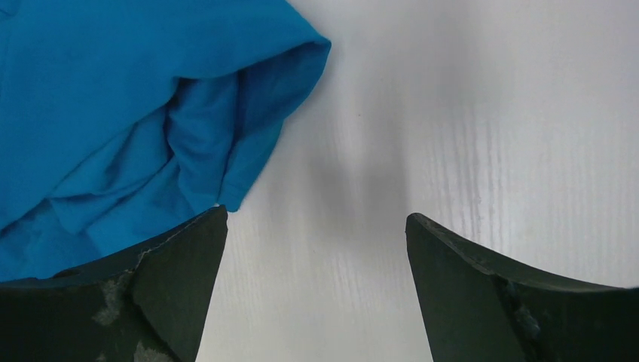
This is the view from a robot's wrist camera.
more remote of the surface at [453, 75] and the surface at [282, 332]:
The surface at [282, 332]
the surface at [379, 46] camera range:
0.193 m
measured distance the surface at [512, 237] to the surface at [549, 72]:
0.094 m
